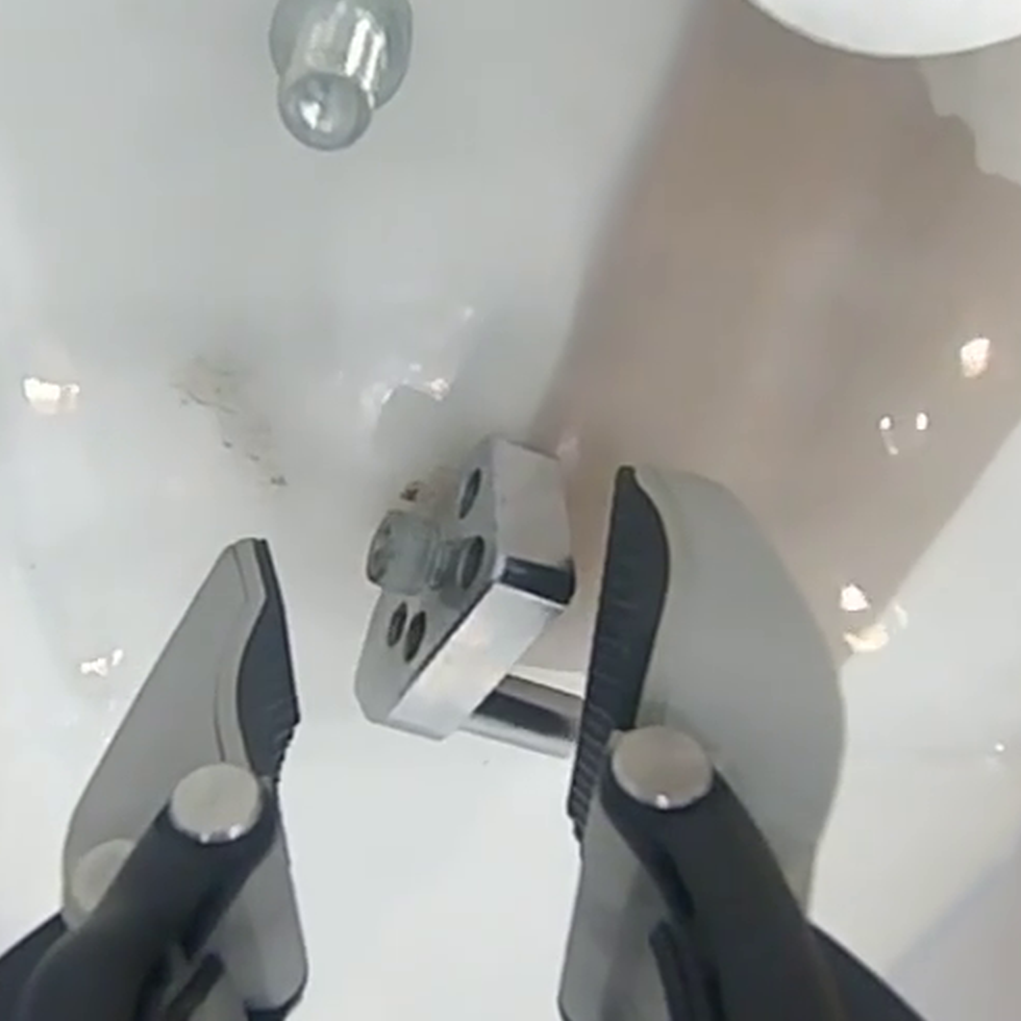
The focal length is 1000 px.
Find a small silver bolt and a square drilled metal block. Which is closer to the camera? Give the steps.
Small silver bolt: at (338, 53), depth ≈ 8.9 cm
Square drilled metal block: at (463, 609), depth ≈ 11.6 cm
Compare the depths: 8.9 < 11.6
Closer: small silver bolt
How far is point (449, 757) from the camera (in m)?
0.182
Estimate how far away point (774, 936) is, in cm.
7.5
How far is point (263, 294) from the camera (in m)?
0.114
